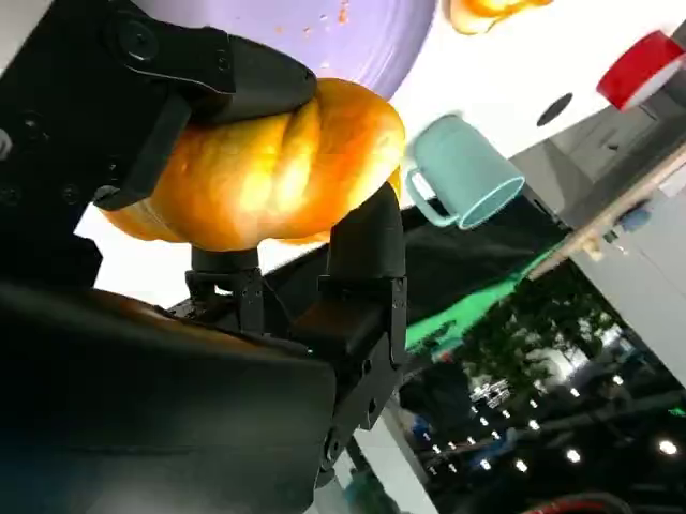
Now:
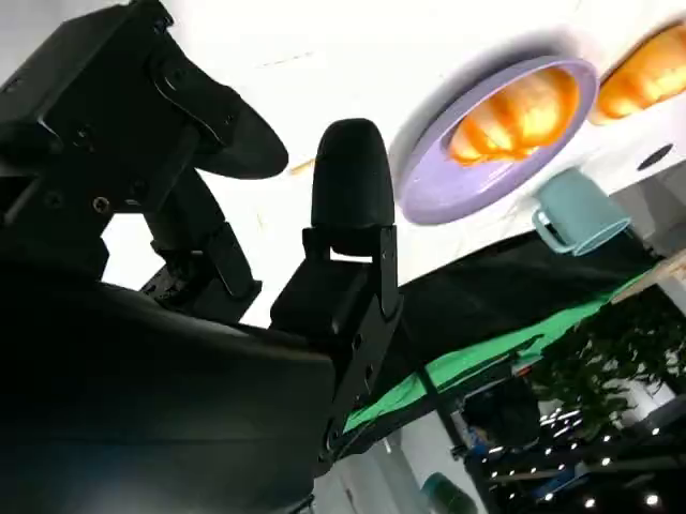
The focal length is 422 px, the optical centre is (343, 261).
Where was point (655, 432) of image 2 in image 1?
[573, 392]
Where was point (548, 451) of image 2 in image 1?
[483, 420]
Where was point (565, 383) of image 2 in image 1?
[492, 358]
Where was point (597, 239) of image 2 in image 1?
[486, 206]
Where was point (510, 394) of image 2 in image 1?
[438, 376]
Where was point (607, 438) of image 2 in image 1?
[532, 403]
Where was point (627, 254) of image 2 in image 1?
[535, 229]
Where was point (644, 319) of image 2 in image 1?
[560, 291]
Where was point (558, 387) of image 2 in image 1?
[486, 362]
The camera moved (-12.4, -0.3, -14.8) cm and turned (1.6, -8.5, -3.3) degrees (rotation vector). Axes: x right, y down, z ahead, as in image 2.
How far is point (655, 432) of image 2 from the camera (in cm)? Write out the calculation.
Match in image 1: (573, 392)
Lens distortion: small
Corrected for the turn = (573, 392) rotated by (-1.6, 8.5, 3.3) degrees = (655, 435)
Shift in y = 435 - 432 = 3 px, too small to triangulate
Estimated depth ≈ 455.3 cm
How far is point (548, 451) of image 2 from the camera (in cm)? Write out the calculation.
Match in image 1: (483, 420)
Lens distortion: small
Corrected for the turn = (483, 420) rotated by (-1.6, 8.5, 3.3) degrees = (548, 454)
Shift in y = 454 - 451 = 3 px, too small to triangulate
Estimated depth ≈ 510.7 cm
